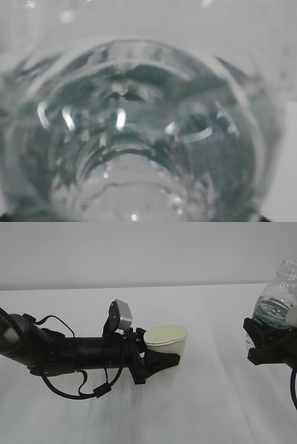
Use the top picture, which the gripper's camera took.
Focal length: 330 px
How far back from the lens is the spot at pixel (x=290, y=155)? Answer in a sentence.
The spot at pixel (x=290, y=155) has a depth from the camera of 387mm.
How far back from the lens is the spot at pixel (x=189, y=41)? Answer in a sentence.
The spot at pixel (x=189, y=41) has a depth from the camera of 384mm.
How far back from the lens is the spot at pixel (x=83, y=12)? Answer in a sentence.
The spot at pixel (x=83, y=12) has a depth from the camera of 374mm.
